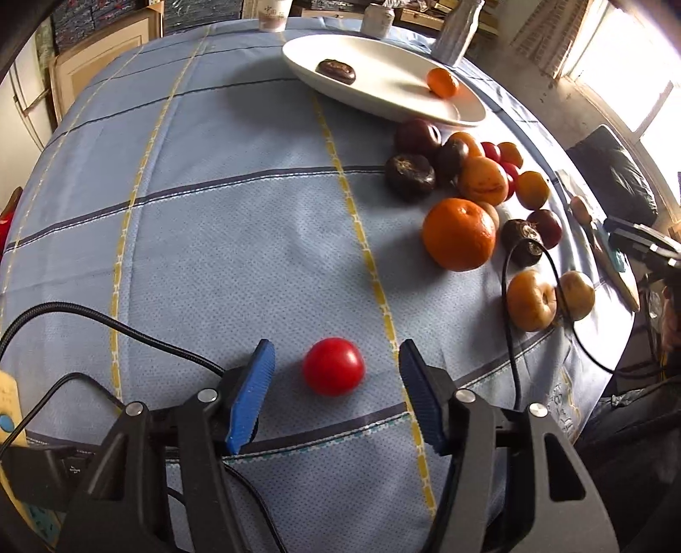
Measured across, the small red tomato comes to one inch.
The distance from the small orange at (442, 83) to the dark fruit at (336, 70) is six inches.
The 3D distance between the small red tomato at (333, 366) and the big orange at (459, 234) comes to four inches.
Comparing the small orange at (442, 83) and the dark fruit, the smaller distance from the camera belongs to the dark fruit.
